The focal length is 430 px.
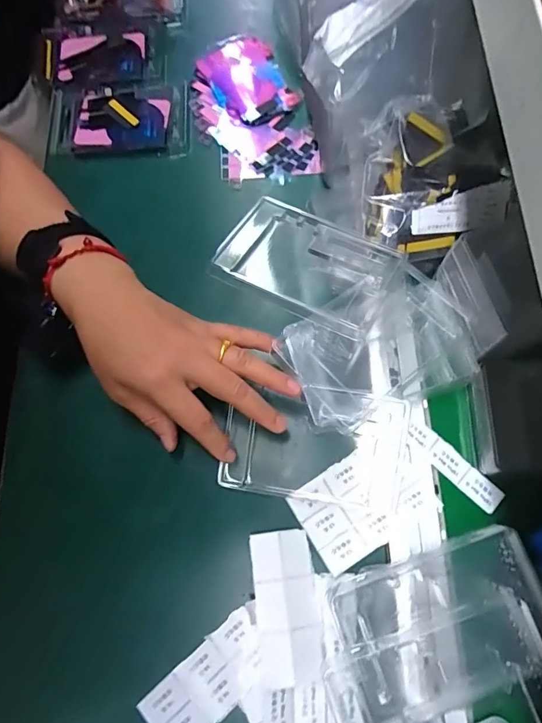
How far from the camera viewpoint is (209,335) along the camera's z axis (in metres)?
0.307

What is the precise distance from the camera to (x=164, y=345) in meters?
0.288

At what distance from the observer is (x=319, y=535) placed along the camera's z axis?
1.022 feet

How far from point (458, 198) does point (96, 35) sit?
16.58 inches

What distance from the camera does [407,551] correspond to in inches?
11.73

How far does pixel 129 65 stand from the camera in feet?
1.531

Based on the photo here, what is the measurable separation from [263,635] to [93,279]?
269mm

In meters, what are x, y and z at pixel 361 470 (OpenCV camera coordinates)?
(0.070, 0.084, 0.324)

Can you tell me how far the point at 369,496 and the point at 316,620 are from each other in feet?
0.304

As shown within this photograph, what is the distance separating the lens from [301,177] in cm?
41.2

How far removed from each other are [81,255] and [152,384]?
10.7 centimetres

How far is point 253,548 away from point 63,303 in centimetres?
21.8

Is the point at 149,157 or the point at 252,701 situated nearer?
the point at 252,701

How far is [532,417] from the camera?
0.311m

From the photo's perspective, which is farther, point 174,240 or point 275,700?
point 174,240

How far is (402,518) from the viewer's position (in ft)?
1.011

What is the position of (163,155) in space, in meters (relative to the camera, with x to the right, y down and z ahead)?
(-0.103, -0.197, 0.431)

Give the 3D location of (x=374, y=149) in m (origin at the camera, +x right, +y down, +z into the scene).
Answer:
(0.083, -0.168, 0.347)

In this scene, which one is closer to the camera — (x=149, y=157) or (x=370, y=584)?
(x=370, y=584)

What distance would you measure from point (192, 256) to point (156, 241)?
0.131 ft

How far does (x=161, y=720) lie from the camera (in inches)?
11.08
